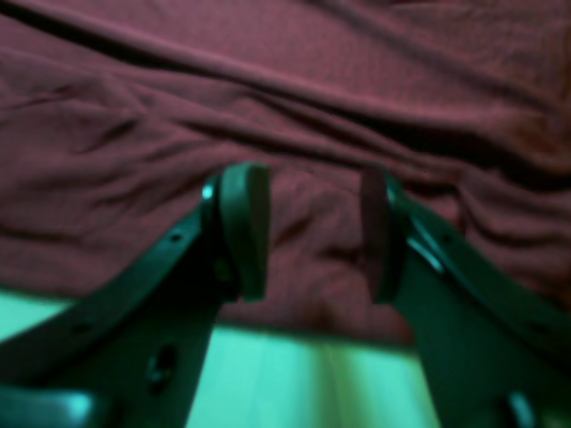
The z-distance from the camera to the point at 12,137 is 8.3 inches.
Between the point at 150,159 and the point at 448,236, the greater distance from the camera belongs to the point at 150,159.
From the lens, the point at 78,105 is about 8.4 inches away.
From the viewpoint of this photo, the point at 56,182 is 7.6 inches away.
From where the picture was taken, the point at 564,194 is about 5.9 inches away.
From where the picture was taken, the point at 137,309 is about 2.4 inches away.
